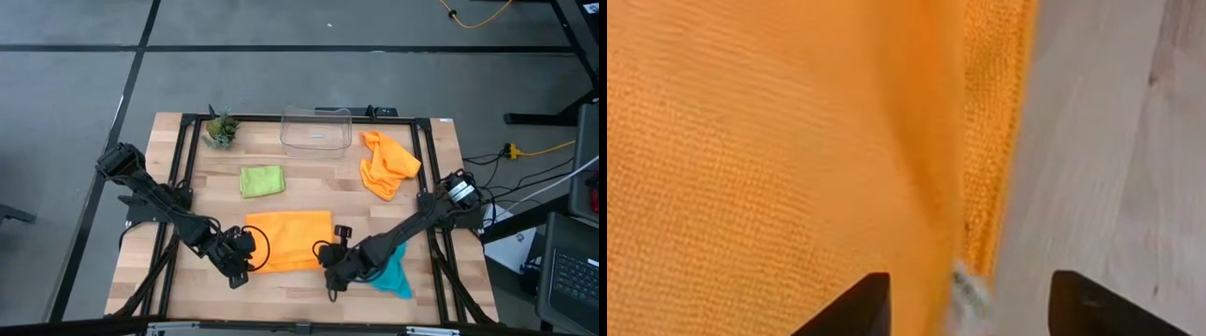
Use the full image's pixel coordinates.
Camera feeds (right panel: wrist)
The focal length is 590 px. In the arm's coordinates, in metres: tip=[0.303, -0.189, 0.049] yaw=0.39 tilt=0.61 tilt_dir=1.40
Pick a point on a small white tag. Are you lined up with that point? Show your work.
Small white tag: at (960, 305)
Where the gripper would land if lowered vertically: (879, 300)
Offset right in the picture ≈ 0.022 m
Offset up in the picture ≈ -0.002 m
Picture right, in the arm's axes = (cos(yaw), sin(yaw)) = (cos(0.39), sin(0.39)) = (0.925, 0.380)
Picture up, in the arm's axes = (-sin(yaw), cos(yaw)) = (-0.380, 0.925)
Move = offset right · picture right + offset up · picture up = 0.022 · (0.925, 0.380) + (-0.002) · (-0.380, 0.925) = (0.021, 0.007) m
New position = tip + move = (0.303, -0.189) + (0.021, 0.007) = (0.324, -0.182) m
Distance to move = √(0.021² + 0.007²) = 0.022 m
Lined up (within 0.02 m)? 0.022 ≥ 0.02, so no
